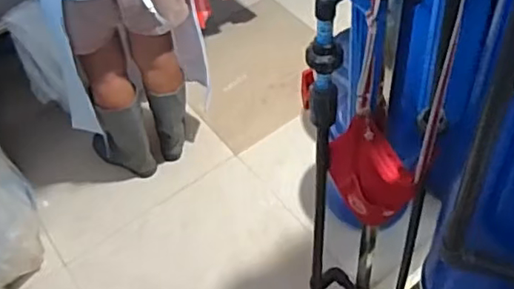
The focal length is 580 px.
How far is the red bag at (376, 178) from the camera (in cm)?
104.2
